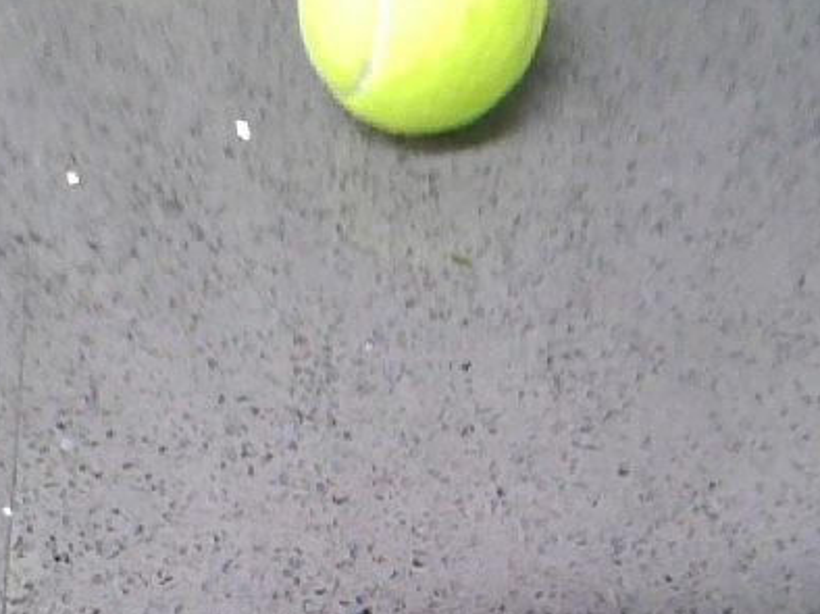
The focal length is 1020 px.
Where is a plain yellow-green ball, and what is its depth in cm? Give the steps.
Location: (419, 42)
Edge pixels: (306, 46), (535, 46)
Apparent size = 535 - 306 = 229 px
Actual size ≈ 6.1 cm
Distance from the camera = focal length · actual size / apparent size = 1020 · 6.1 / 229 = 27.2 cm
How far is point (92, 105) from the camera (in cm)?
32.1
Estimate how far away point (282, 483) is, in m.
0.259
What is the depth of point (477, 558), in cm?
24.7
